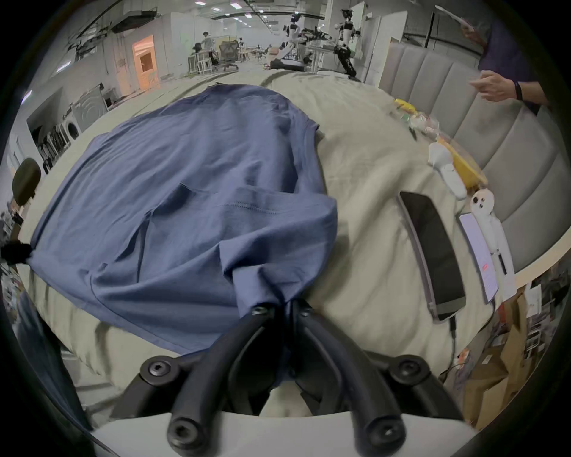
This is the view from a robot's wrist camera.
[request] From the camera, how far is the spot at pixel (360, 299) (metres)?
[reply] The camera is 0.12 m from the spot at pixel (360, 299).
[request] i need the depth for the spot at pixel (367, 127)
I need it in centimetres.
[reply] It's 29 cm away.
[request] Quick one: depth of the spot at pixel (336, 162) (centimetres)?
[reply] The spot at pixel (336, 162) sits about 21 cm away.
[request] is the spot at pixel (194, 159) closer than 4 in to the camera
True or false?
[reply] False
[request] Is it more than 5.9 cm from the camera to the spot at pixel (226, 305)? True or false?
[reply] True
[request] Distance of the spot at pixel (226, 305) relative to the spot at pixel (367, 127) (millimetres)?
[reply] Around 391 mm.
